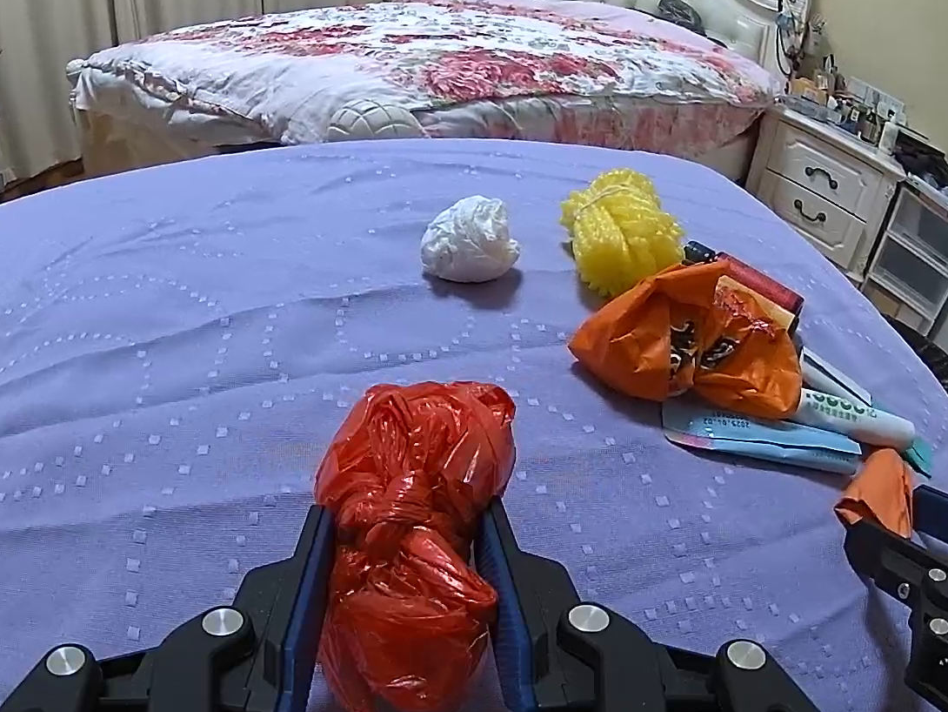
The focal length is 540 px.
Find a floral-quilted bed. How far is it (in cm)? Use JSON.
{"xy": [421, 56], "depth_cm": 63.2}
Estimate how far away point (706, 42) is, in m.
1.280
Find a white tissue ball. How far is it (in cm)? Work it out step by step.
Pixel: (470, 237)
Opposite edges: (420, 258), (509, 229)
Size in the image = sqrt((509 - 420)**2 + (258 - 229)**2) = 94 px
True size ~ 4.2 cm
Distance = focal length * true size / size in the image = 540 * 4.2 / 94 = 24.1 cm
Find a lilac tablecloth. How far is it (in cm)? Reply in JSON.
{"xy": [47, 369], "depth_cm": 19.9}
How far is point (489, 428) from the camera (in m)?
0.114
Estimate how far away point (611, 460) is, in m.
0.169
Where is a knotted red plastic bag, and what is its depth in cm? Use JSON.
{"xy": [414, 569], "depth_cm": 9.7}
